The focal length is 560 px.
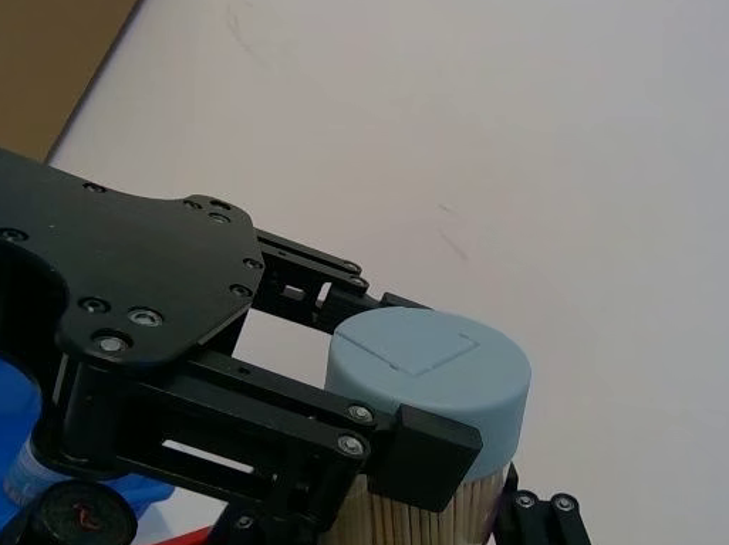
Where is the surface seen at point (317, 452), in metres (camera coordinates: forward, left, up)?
(0.098, 0.008, -0.032)

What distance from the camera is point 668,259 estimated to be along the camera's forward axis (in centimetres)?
41.1

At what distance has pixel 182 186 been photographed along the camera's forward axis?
0.682 meters

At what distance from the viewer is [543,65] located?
1.602 feet

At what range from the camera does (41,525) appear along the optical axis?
24.1cm

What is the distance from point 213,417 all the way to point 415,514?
51 millimetres

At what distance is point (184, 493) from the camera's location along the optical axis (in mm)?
552

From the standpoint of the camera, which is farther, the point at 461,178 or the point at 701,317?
the point at 461,178

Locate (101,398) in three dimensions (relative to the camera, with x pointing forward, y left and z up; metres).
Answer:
(0.092, 0.043, -0.021)

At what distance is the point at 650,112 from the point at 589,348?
7.64 inches

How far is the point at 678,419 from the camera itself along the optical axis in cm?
38.9

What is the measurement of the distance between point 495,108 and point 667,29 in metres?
0.148

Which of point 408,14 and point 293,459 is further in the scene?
point 408,14

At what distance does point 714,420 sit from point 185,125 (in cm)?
63.3

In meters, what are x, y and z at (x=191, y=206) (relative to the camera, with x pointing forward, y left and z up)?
(0.156, 0.047, 0.018)

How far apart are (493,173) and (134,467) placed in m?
0.442

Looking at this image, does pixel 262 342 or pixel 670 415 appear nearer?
pixel 670 415

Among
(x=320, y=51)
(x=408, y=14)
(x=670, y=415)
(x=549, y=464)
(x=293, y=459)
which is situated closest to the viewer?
(x=293, y=459)

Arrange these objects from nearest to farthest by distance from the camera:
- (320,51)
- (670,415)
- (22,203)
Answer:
(22,203) → (670,415) → (320,51)

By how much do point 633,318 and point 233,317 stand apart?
0.380 meters

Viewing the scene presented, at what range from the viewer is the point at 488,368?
0.123m

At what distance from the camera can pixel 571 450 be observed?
0.421m

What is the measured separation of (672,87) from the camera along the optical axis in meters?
0.431
